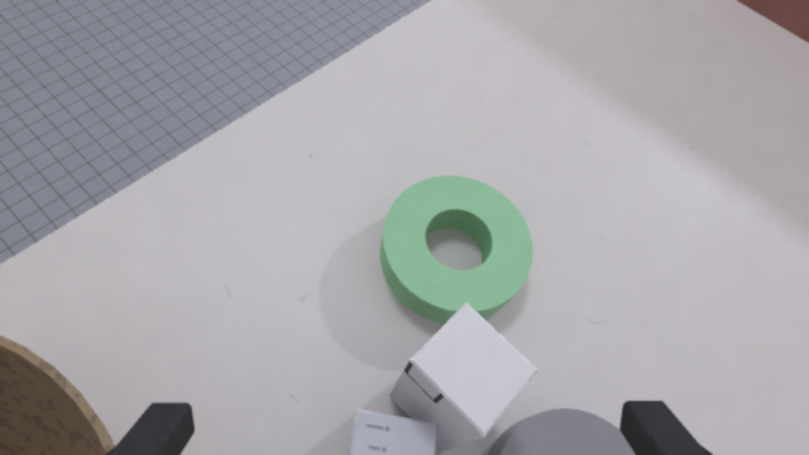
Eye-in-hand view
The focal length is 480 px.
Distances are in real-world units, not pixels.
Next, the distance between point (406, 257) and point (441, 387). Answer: approx. 7.9cm
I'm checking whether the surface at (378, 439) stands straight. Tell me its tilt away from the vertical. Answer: approx. 90 deg
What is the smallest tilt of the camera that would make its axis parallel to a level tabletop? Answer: approx. 61 deg
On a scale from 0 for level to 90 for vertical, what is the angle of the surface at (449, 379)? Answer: approx. 0 deg
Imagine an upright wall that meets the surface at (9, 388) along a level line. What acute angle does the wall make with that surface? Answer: approx. 26 deg
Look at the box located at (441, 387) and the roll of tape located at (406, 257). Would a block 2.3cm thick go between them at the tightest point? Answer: nope
